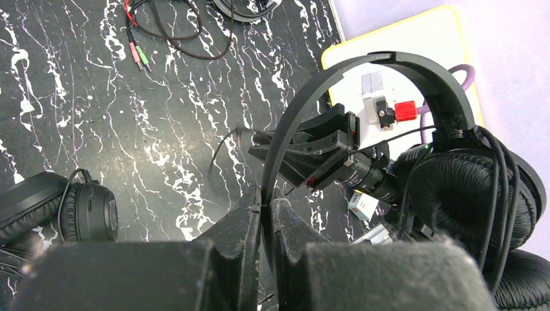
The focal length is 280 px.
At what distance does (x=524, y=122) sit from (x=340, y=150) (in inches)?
18.33

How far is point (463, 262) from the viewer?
3.2 centimetres

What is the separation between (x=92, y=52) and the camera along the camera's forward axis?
449mm

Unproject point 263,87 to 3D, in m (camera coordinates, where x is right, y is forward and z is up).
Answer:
(-0.014, 0.603, 0.151)

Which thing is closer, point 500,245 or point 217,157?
point 500,245

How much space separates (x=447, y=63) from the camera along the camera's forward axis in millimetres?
564

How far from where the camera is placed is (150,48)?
1.622 ft

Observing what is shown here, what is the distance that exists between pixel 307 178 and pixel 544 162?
498mm

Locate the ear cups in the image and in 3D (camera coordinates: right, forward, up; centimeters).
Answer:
(467, 195), at (11.6, 16.2, -2.2)

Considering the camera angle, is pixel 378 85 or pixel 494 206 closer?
pixel 494 206

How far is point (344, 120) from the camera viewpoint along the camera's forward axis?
1.071 ft

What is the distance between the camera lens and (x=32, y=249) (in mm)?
386

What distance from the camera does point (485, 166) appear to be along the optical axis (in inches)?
6.05

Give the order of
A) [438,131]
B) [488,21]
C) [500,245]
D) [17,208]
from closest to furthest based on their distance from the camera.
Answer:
[500,245] → [438,131] → [17,208] → [488,21]

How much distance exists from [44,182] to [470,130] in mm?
426

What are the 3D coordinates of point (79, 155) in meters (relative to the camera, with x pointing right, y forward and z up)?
(-0.291, 0.425, 0.005)

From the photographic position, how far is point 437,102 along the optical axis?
0.164m

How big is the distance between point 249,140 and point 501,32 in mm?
510
